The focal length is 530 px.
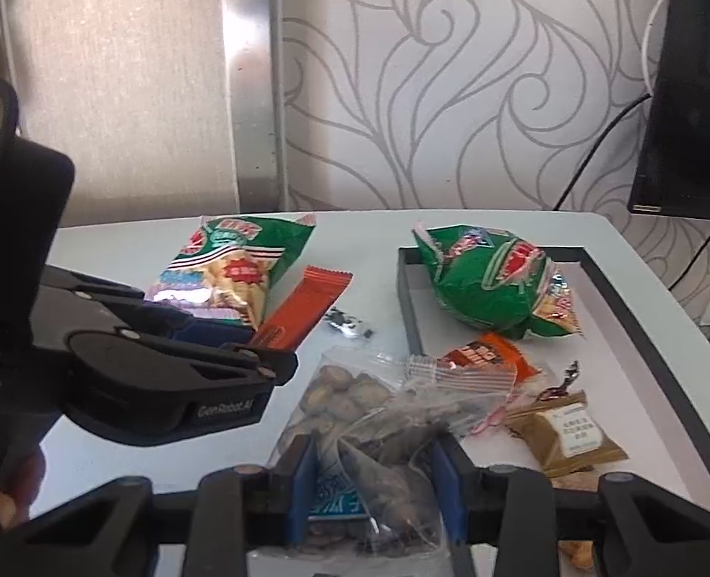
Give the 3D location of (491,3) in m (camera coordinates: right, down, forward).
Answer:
(0.161, -0.344, 0.564)

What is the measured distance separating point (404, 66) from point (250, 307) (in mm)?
395

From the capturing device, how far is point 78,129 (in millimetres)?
578

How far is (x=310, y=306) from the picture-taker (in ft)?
0.98

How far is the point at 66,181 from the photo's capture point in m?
0.12

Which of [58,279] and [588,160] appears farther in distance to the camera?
[588,160]

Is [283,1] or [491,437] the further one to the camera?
[283,1]

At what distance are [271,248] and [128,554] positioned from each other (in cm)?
35.6

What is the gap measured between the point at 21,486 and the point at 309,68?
0.57 metres

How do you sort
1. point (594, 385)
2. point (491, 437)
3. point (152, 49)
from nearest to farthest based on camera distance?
point (491, 437) → point (594, 385) → point (152, 49)

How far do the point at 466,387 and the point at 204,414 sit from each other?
0.08m

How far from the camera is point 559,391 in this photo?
1.103ft

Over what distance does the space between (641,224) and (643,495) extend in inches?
30.79

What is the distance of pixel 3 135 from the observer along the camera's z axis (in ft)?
0.33

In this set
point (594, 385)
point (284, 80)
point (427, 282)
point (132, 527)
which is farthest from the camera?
point (284, 80)

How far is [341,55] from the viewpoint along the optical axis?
60.1cm

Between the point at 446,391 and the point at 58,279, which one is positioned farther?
the point at 58,279

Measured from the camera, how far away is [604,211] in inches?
28.65

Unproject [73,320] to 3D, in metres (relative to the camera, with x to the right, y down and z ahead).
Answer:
(-0.096, 0.010, 0.165)

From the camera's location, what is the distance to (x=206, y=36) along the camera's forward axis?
0.53m

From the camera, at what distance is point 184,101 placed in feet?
1.88

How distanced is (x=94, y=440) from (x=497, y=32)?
603 mm

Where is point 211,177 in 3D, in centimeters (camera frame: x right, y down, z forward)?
(-17.5, -13.6, 62.7)
